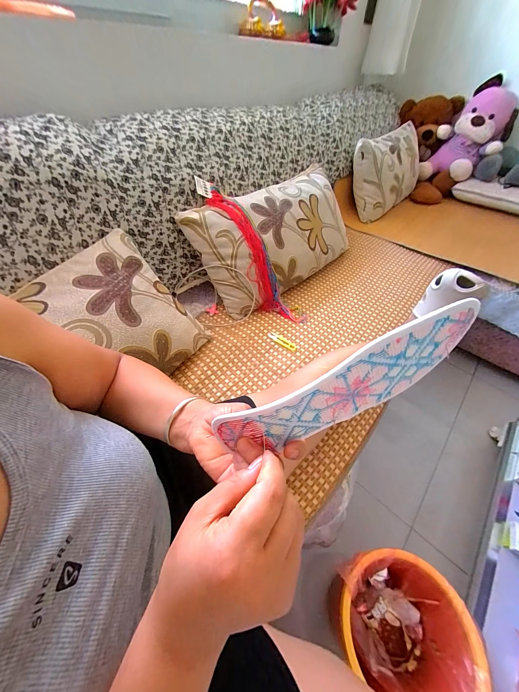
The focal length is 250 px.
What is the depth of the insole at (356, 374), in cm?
20.9
